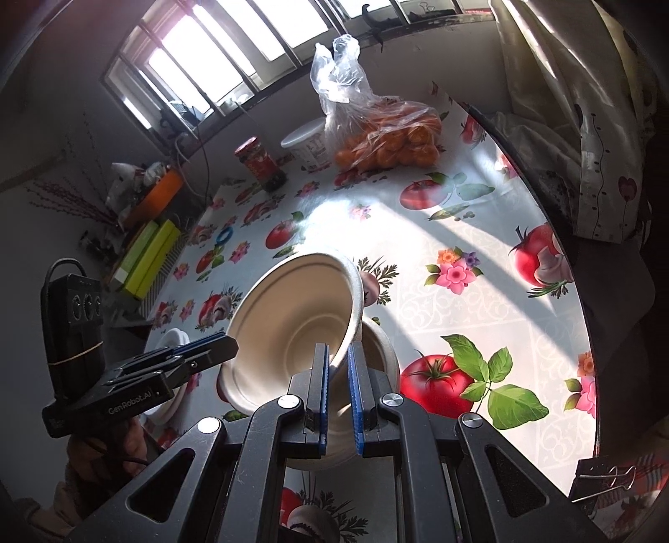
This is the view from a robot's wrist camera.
nearest pick (pixel [198, 119], pixel [188, 367]): pixel [188, 367]
pixel [396, 306] camera distance: 25.0 centimetres
pixel [227, 113] compared to pixel [326, 297], nearer: pixel [326, 297]
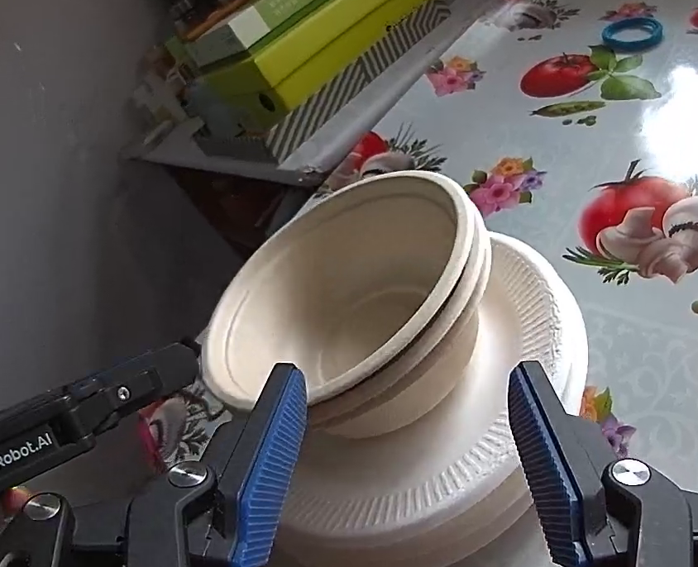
nearest pick (pixel [438, 240], pixel [525, 506]): pixel [525, 506]
pixel [577, 27] camera distance: 40.0 centimetres
pixel [533, 242] compared to pixel [245, 82], nearer: pixel [533, 242]
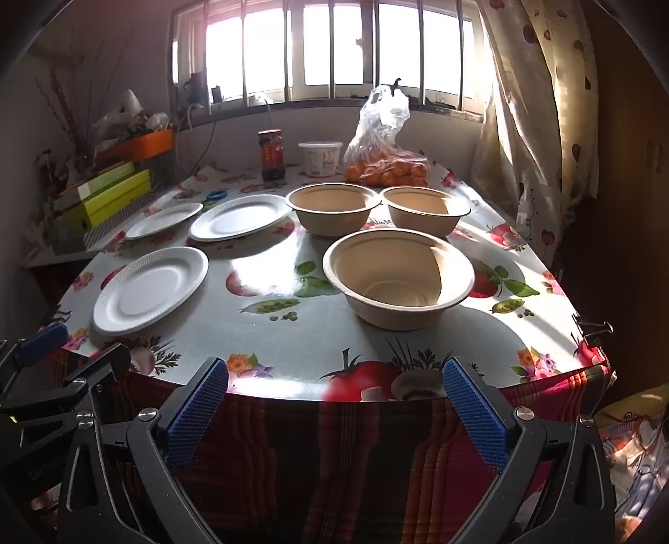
nearest pick (pixel [283, 179], pixel [273, 457]): pixel [273, 457]
pixel [455, 104] camera distance: 63.6 centimetres
pixel [236, 100] compared to pixel [317, 336], nearer: pixel [317, 336]
